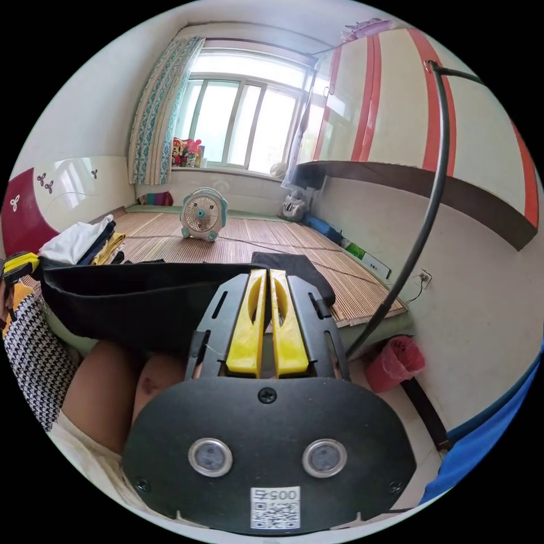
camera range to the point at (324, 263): 103.2 cm
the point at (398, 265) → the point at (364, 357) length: 81.0 cm
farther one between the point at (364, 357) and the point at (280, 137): the point at (280, 137)
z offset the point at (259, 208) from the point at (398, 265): 99.2 cm
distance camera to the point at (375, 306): 73.0 cm
